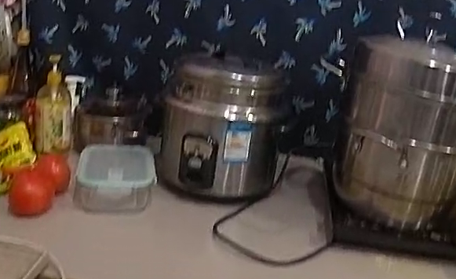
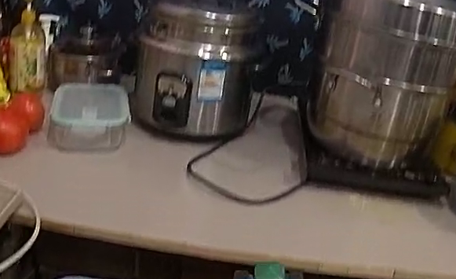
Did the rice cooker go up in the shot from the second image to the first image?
no
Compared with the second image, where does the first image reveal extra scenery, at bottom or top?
top
